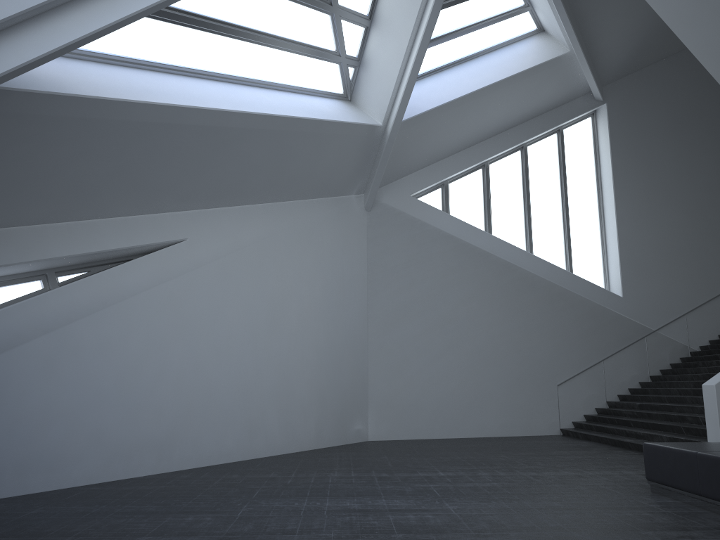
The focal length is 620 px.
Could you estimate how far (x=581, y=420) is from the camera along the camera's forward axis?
54.0 ft

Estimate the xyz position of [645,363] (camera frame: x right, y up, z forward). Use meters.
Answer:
(7.99, -2.62, 17.42)

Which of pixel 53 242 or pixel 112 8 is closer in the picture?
pixel 112 8

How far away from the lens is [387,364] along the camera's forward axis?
1509 centimetres

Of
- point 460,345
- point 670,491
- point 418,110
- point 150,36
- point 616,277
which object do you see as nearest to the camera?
point 670,491

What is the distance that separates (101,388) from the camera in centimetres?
847

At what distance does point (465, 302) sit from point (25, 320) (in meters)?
10.8

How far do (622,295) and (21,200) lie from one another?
1531 centimetres

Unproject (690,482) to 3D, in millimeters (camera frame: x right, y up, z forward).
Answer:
(3481, -2243, 6575)

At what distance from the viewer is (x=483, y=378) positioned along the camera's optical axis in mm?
15804

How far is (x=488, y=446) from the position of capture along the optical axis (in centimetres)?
1323

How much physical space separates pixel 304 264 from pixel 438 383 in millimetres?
4892

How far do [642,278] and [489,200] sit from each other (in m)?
5.04

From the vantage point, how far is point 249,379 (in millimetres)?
11152

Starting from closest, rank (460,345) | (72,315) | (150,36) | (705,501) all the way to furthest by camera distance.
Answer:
1. (705,501)
2. (72,315)
3. (150,36)
4. (460,345)

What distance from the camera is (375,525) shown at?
18.7ft

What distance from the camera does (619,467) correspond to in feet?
31.6

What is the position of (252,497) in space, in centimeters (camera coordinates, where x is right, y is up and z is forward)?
(-124, -262, 718)

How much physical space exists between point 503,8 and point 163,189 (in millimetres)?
9912

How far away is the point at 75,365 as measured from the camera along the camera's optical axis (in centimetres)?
817

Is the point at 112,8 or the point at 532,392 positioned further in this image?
the point at 532,392

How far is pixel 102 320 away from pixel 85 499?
247 cm

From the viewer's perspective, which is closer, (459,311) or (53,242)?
(53,242)
